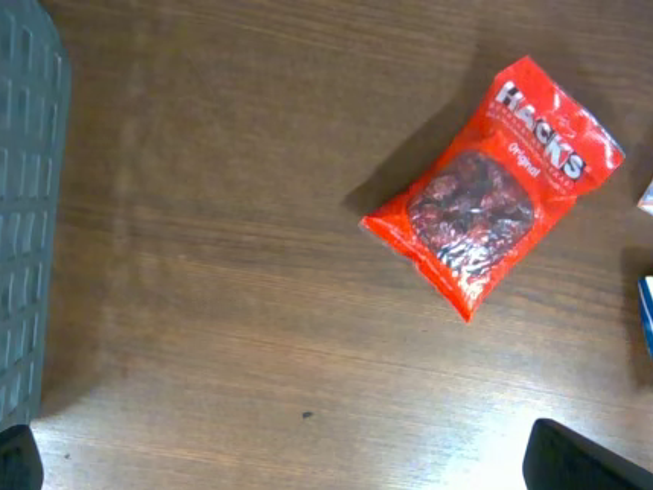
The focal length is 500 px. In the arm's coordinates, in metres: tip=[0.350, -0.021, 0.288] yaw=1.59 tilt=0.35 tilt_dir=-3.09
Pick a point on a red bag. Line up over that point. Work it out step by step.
Red bag: pixel (533, 154)
Spot straight below the gripper: (289, 276)
Gap right in the image ≈ 0.174 m
Gap up in the image ≈ 0.093 m
Image right, in the arm's axes = (cos(yaw), sin(yaw)) = (cos(1.59), sin(1.59)) = (-0.019, 1.000)
Image up, in the arm's axes = (-sin(yaw), cos(yaw)) = (-1.000, -0.019)
Move = gap right * image right + gap up * image up = 0.174 * (-0.019, 1.000) + 0.093 * (-1.000, -0.019) = (-0.096, 0.172) m
Goal = tip + move = (0.350, -0.021) + (-0.096, 0.172) = (0.254, 0.151) m
Distance to move = sqrt((-0.096)^2 + 0.172^2) = 0.197 m
Lined up before moving (within 0.02 m)? 0.197 >= 0.02, so no
